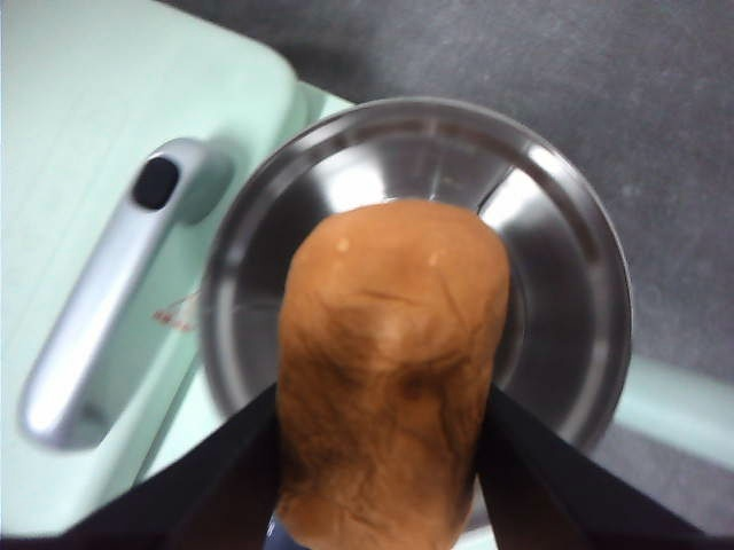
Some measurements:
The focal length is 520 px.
Of the potato at pixel column 393, row 367 and the surface at column 364, row 37, the one farther from the camera is the surface at column 364, row 37.
Seen from the camera, the surface at column 685, row 215 lies at a depth of 12.8in.
Relative to the camera, the surface at column 65, row 236 is deeper than the surface at column 424, row 517 by 5.6in.
The distance between the lens and the surface at column 16, row 94 is 9.8in.
The actual distance between the surface at column 129, row 387 and the potato at pixel column 393, row 367 is close to 7.3in.
